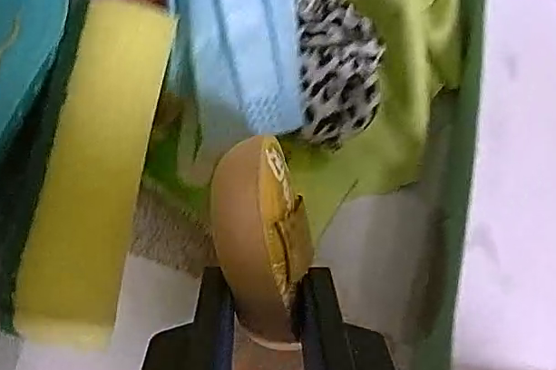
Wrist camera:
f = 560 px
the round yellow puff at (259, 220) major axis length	4.5 cm
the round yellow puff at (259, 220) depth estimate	10.8 cm
